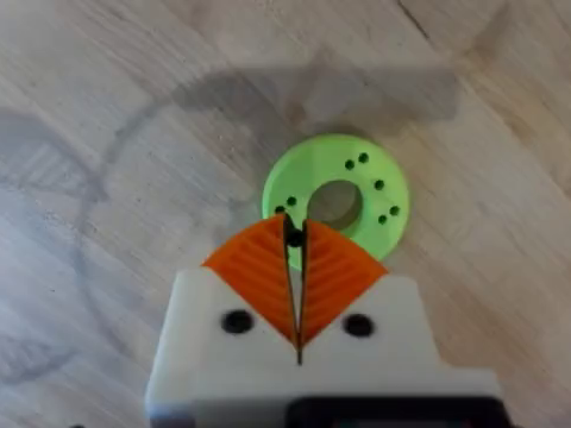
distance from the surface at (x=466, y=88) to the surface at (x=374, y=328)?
0.189 m.
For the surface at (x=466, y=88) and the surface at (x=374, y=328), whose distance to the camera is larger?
The surface at (x=466, y=88).
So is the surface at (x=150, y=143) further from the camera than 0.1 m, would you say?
Yep.
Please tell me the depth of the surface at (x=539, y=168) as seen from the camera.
0.286 m.
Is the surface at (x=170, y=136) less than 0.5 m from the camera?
Yep.
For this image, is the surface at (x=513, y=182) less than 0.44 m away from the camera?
Yep.
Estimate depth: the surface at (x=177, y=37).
0.243 m.
